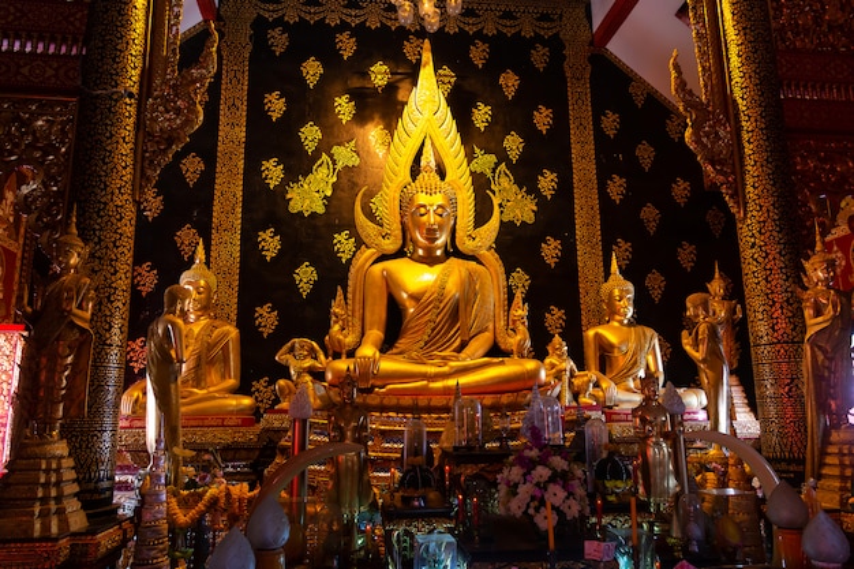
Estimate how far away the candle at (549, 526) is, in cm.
218.0
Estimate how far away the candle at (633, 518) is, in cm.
221.9
